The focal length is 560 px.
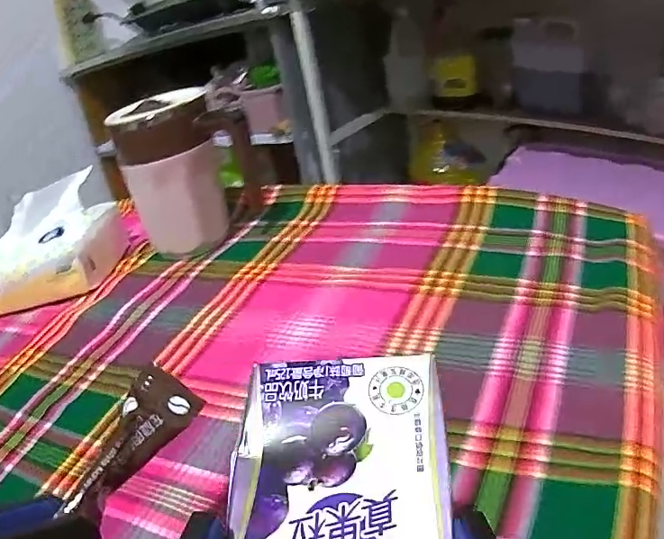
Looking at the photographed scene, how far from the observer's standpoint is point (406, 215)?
18.37 inches

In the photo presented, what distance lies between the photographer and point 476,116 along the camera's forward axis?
118.3cm

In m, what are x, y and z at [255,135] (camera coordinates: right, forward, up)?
(-0.159, 1.152, 0.289)

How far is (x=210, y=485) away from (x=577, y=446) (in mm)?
178

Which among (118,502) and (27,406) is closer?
(118,502)

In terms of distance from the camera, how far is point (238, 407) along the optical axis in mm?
297

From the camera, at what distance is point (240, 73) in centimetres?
114.6

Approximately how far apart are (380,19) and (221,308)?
1088 millimetres

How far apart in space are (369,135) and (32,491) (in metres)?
1.134

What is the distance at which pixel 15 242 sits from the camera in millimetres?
469

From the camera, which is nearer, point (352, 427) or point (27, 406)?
point (352, 427)

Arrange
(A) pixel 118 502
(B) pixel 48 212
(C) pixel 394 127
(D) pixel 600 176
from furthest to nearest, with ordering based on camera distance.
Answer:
(C) pixel 394 127
(D) pixel 600 176
(B) pixel 48 212
(A) pixel 118 502

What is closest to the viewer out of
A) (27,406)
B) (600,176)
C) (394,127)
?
(27,406)

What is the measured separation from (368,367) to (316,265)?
0.914 ft

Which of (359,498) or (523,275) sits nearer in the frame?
(359,498)

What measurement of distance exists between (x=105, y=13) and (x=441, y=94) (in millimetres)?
951

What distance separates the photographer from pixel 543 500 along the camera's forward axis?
0.683 feet

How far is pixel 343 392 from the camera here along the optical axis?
0.140 metres

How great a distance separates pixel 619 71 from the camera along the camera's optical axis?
3.338 feet

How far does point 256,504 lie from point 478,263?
11.66 inches

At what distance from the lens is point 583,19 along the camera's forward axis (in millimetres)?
1044

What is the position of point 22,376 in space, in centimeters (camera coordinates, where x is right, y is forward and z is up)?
(-23.4, 36.8, -7.1)

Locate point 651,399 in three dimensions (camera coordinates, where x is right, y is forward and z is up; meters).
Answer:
(0.165, 0.246, -0.059)
